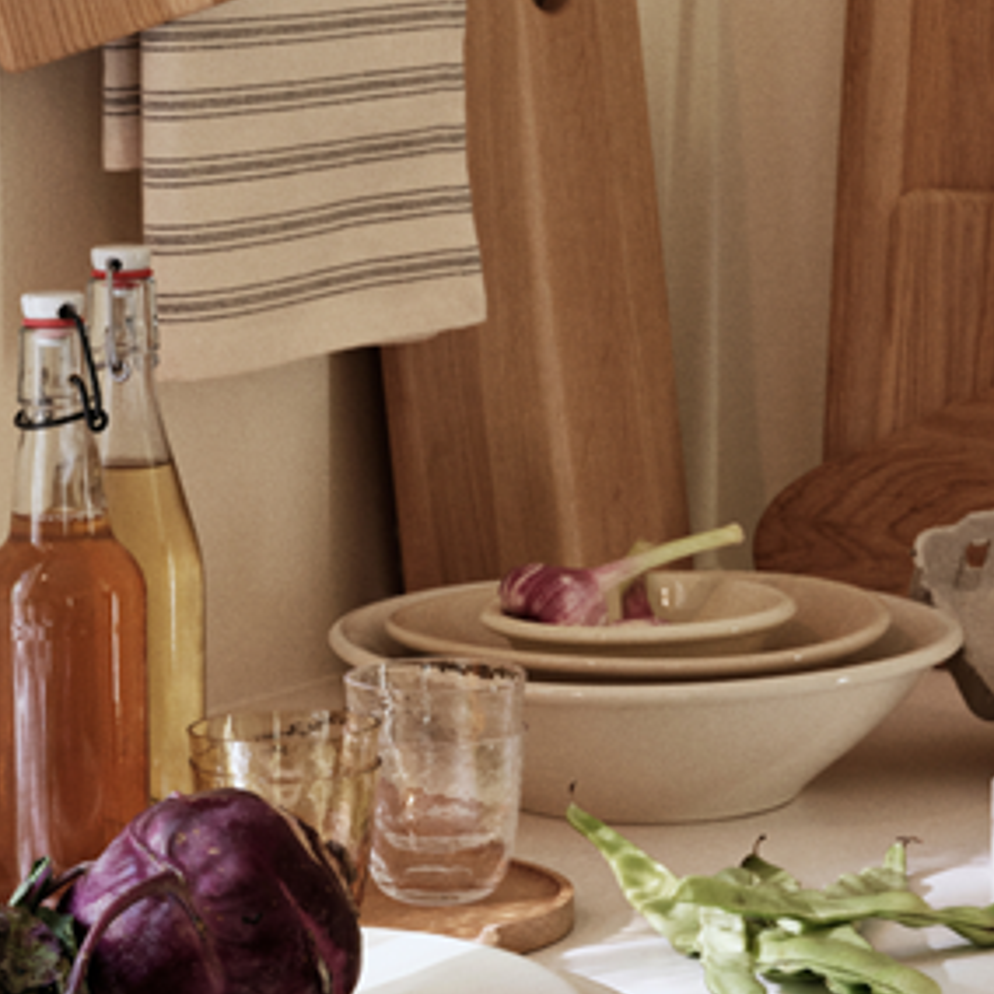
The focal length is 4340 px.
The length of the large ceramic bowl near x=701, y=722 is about 0.28 m.
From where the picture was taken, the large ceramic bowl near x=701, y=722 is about 2.00 m away.
